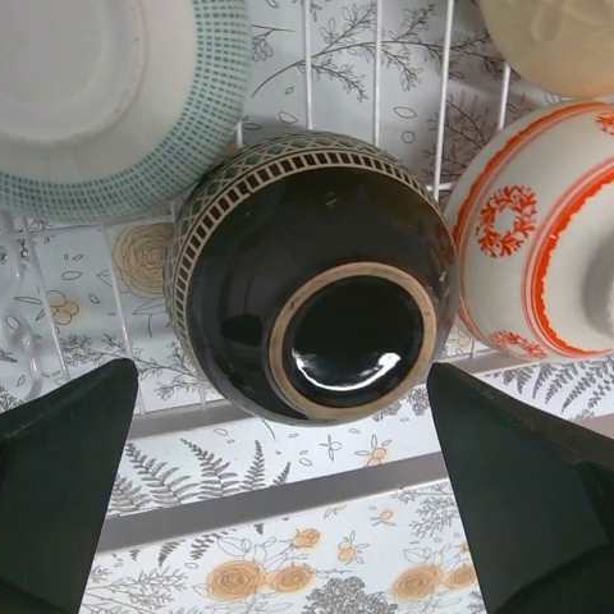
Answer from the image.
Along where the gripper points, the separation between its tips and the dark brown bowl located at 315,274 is 1.4 cm.
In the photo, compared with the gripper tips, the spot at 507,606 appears lower.
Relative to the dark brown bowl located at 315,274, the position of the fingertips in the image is lower.
